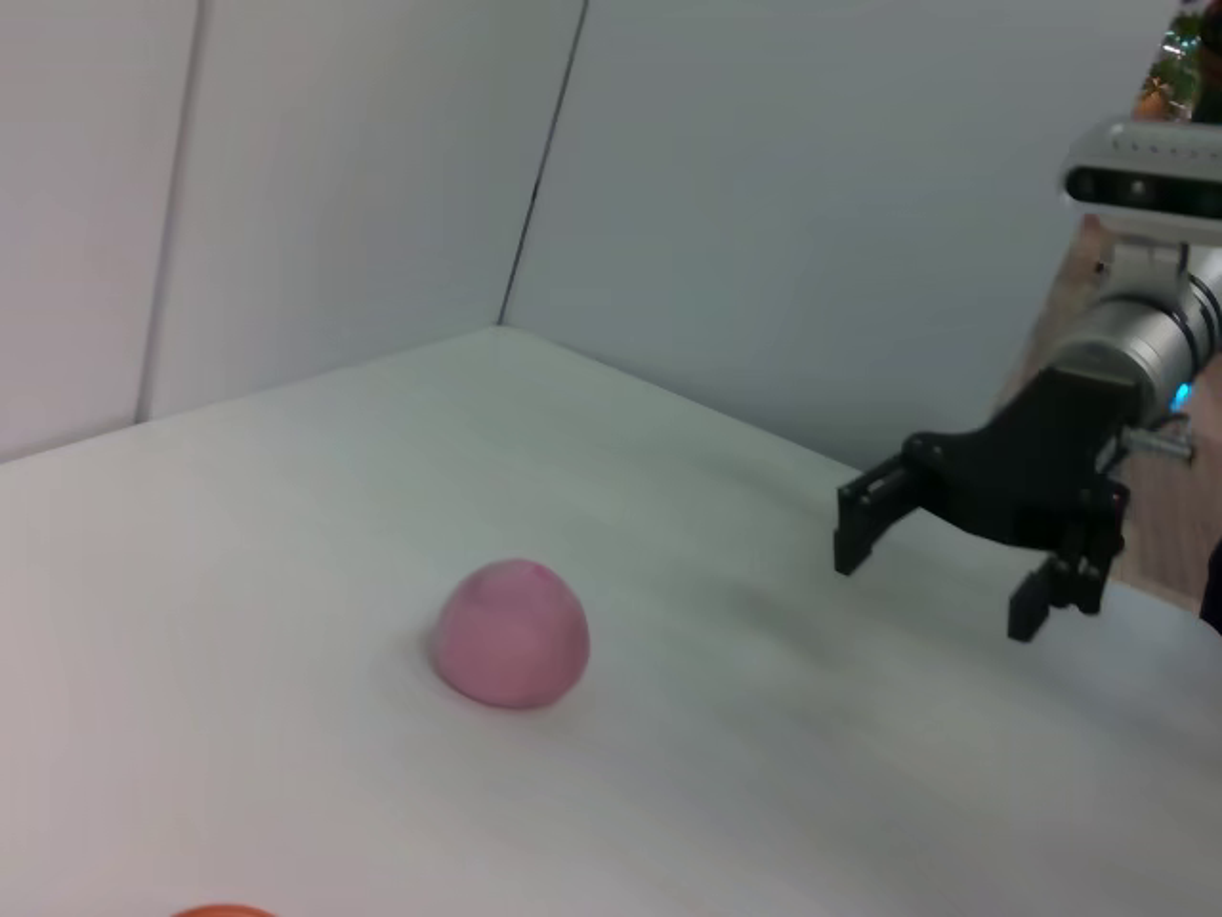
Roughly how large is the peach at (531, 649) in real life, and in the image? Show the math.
True span: about 6.2 cm
Edges: (450, 595), (577, 680)
Span in the image = sqrt((577 - 450)^2 + (680 - 595)^2) = 153 px
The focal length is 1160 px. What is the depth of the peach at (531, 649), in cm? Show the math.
Distance = focal length * true span / span in the image = 1160 * 6.2 / 153 = 47.0 cm
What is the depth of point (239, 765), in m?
0.393
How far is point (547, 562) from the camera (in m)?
0.589
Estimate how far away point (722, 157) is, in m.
0.860
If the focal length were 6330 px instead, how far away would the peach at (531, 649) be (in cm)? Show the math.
Distance = focal length * true span / span in the image = 6330 * 6.2 / 153 = 256.5 cm
